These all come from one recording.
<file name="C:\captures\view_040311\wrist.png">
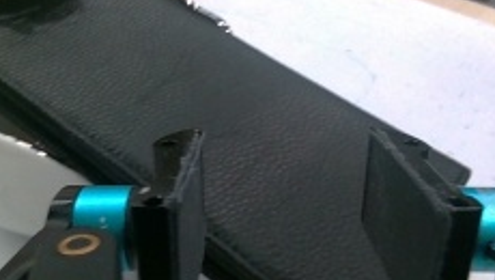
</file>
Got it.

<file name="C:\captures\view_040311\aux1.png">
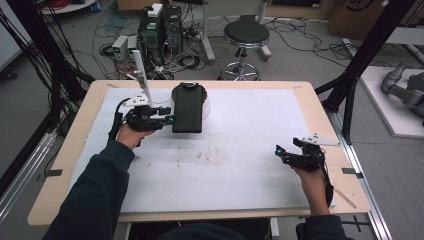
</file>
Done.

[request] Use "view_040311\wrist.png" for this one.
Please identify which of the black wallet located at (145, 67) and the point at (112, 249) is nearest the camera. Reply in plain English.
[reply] Pretty sure it's the point at (112, 249).
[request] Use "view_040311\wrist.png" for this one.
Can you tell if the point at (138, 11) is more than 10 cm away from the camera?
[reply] yep
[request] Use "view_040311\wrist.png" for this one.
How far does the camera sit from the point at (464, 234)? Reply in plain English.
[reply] Maybe 7.3 cm.
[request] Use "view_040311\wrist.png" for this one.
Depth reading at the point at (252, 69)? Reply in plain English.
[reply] I'd say 19.6 cm.
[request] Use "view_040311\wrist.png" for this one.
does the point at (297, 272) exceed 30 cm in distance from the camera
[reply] nope
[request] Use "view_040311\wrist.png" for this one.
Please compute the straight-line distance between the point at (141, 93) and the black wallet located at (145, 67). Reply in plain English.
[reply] Roughly 1.6 cm.
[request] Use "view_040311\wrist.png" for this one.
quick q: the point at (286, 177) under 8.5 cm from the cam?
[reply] nope
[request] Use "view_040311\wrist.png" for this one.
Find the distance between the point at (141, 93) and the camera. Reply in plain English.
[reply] I'd say 16.8 cm.
